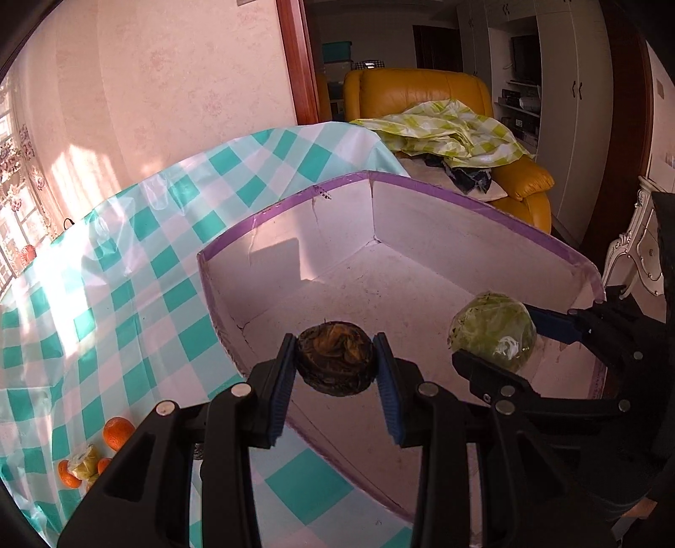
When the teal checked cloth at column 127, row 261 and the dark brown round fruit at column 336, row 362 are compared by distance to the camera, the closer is the dark brown round fruit.
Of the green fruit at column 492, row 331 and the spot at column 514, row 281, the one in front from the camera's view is the green fruit at column 492, row 331.
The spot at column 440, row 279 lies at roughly 321 mm from the camera.
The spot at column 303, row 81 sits 564 mm from the camera.
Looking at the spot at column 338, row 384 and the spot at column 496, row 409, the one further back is the spot at column 338, row 384.
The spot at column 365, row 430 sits 199 mm from the camera.
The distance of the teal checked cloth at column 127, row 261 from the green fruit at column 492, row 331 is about 596 mm.
